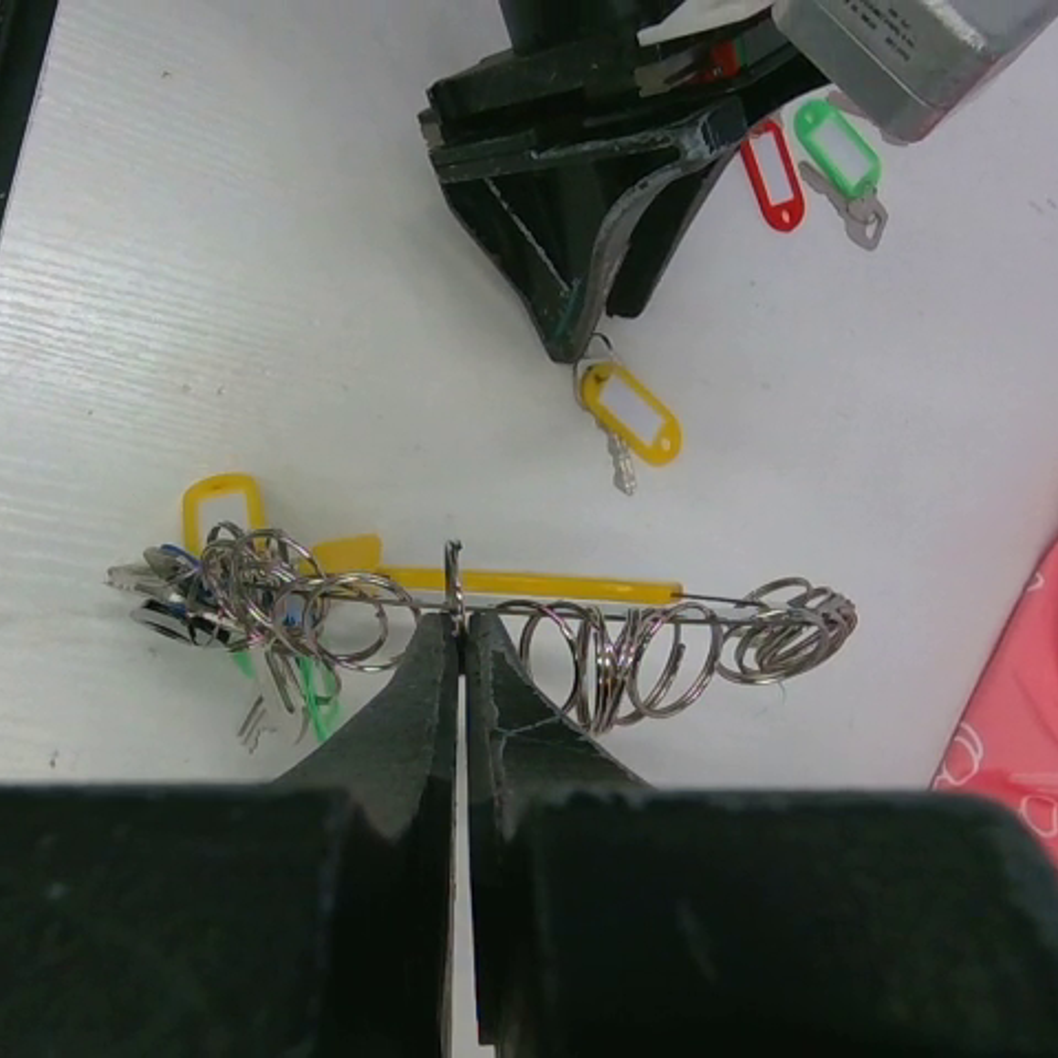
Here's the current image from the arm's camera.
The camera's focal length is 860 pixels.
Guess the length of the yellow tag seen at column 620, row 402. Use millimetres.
48 millimetres
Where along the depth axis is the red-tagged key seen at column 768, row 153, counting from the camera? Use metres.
0.362 metres
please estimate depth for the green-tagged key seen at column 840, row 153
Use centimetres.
37.9 centimetres
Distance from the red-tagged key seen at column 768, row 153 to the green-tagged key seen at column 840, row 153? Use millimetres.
42 millimetres
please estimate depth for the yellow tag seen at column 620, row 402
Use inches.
12.8 inches
